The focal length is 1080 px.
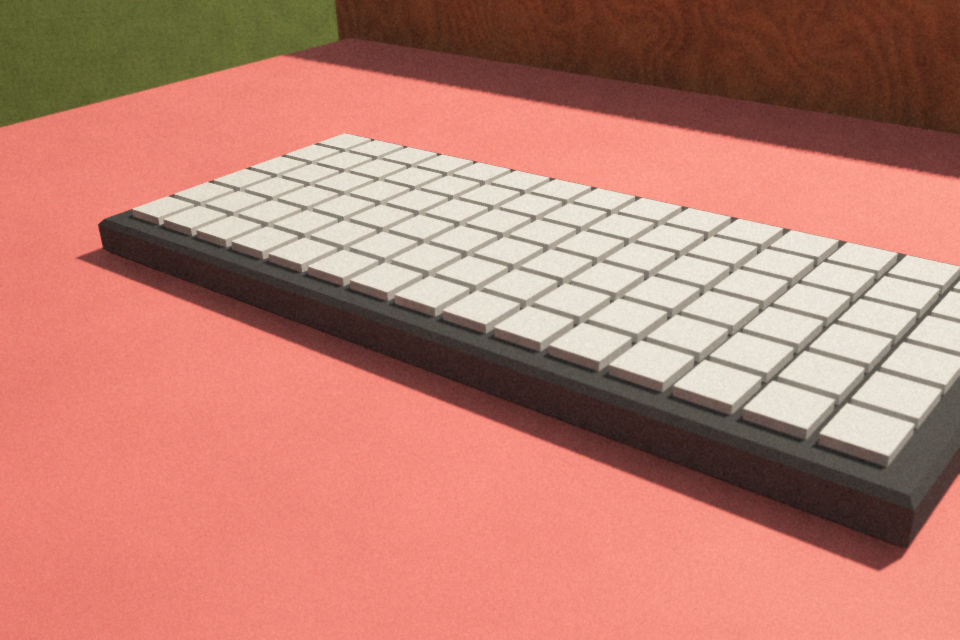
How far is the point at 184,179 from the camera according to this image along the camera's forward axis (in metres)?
0.481

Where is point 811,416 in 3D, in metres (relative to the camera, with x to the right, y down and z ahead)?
(0.078, 0.023, 0.253)

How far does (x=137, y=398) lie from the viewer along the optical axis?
12.10 inches

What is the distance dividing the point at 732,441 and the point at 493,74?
0.418m

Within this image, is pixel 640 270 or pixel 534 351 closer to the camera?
pixel 534 351

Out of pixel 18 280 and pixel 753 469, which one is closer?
pixel 753 469

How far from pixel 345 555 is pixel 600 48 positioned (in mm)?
430

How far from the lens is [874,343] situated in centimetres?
28.4

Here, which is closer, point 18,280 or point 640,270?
point 640,270

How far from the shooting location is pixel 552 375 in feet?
0.927

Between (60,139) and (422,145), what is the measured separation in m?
0.188

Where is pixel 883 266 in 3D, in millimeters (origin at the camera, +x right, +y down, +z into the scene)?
(123, -16, 327)

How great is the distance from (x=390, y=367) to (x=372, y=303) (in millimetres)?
21

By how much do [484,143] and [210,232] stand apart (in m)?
0.175

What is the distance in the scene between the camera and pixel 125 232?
0.391 m

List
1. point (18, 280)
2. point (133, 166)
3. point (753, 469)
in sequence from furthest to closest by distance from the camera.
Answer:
point (133, 166) > point (18, 280) > point (753, 469)

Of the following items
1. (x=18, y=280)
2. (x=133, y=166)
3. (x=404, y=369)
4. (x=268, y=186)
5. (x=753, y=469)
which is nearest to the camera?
(x=753, y=469)

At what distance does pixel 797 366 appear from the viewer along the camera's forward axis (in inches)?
10.81

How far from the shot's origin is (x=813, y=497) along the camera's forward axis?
9.56 inches

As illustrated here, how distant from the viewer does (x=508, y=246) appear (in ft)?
1.157

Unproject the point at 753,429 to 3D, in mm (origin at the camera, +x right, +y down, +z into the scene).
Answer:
(65, 26, 255)

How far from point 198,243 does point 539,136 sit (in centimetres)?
20.1

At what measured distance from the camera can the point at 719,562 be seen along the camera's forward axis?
23.4 centimetres
